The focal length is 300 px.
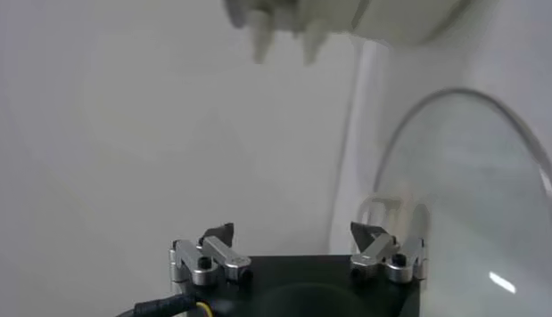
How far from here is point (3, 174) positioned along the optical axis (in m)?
0.699

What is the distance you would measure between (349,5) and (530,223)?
0.215 m

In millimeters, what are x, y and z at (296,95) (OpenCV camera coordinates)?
(47, -143, 675)

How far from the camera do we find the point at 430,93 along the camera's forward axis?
0.314m

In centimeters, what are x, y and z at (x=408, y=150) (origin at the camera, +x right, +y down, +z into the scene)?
(15.5, -0.9, 34.2)

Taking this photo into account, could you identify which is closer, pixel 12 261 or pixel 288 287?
pixel 288 287

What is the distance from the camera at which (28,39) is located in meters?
0.647

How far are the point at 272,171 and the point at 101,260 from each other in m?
0.501

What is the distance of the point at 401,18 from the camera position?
0.270 meters

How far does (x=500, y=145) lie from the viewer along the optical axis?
0.676ft

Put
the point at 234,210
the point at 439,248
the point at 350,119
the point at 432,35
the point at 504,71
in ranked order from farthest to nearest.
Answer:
1. the point at 234,210
2. the point at 350,119
3. the point at 432,35
4. the point at 439,248
5. the point at 504,71

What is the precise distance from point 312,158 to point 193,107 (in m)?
0.302

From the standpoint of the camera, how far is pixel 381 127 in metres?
0.455

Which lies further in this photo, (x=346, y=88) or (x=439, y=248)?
(x=346, y=88)

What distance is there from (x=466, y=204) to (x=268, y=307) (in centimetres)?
18.9

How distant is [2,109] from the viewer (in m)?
0.671

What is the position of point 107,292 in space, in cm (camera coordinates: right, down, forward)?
(-44.3, 35.2, 76.1)

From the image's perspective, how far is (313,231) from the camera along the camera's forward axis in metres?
0.724

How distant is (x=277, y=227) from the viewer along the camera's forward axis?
726 mm

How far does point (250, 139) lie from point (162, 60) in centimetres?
26.7

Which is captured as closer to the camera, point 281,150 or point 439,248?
point 439,248

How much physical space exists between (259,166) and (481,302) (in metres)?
0.539

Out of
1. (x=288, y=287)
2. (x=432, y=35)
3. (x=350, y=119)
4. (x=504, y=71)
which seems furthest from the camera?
(x=350, y=119)
